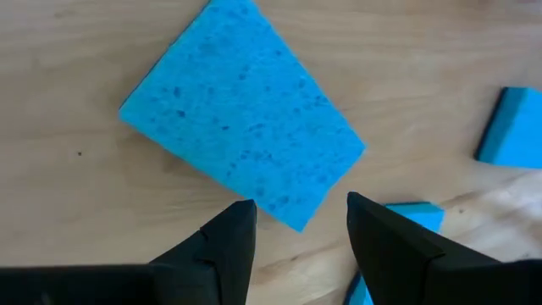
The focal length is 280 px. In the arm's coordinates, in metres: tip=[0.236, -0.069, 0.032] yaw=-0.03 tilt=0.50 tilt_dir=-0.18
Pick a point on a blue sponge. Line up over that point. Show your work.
Blue sponge: pixel (229, 102)
Going straight down, the gripper lands at: (275, 181)
Gap right in the picture ≈ -0.018 m
Gap up in the picture ≈ 0.037 m
Picture right, in the arm's axes = (cos(yaw), sin(yaw)) = (cos(-0.03), sin(-0.03)) = (1.000, -0.030)
Picture up, in the arm's axes = (-sin(yaw), cos(yaw)) = (0.030, 1.000)
Move = gap right × picture right + gap up × picture up = -0.018 × (1.000, -0.030) + 0.037 × (0.030, 1.000) = (-0.017, 0.038) m
New position = tip + move = (0.236, -0.069) + (-0.017, 0.038) = (0.219, -0.031) m
Distance to move = √((-0.017)² + 0.038²) = 0.042 m
Lined up before the move (within 0.02 m)? 0.042 ≥ 0.02, so no
